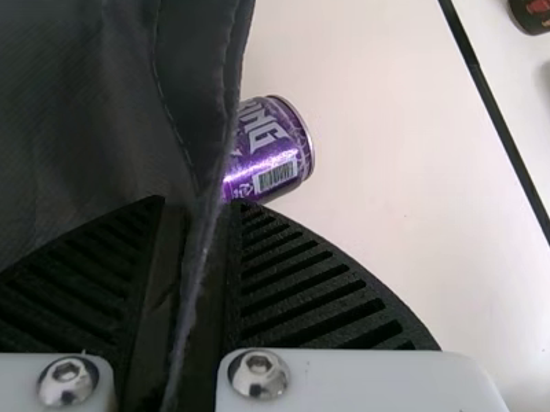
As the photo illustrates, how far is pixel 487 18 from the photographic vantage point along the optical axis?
1.725 feet

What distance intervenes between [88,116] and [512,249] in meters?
0.40

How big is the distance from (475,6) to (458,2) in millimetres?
23

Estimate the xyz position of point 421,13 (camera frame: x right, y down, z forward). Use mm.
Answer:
(130, -172, 476)

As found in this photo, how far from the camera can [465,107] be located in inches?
19.10

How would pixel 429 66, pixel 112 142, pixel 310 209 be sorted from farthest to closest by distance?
pixel 429 66, pixel 310 209, pixel 112 142

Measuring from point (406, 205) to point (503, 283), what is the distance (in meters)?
0.12

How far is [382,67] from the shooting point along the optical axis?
0.44 m

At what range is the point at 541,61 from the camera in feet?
1.84

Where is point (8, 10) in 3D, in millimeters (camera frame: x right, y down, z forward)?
(-109, -80, 207)

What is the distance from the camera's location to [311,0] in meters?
0.41

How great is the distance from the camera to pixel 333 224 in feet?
1.28

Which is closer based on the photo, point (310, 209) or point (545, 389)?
point (310, 209)

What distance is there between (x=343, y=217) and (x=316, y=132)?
65 millimetres

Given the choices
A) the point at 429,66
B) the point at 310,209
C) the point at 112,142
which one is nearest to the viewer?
the point at 112,142

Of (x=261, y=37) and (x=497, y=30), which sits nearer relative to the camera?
(x=261, y=37)

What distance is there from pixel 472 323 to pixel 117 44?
354mm

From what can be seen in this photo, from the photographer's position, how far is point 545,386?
0.48 meters

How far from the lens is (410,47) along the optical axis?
461mm

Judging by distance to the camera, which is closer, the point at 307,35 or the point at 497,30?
the point at 307,35

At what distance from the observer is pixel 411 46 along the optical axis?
46.2 cm

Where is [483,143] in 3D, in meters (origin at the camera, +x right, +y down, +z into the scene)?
(0.185, -0.057, 0.489)

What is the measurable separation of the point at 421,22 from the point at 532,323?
278 mm
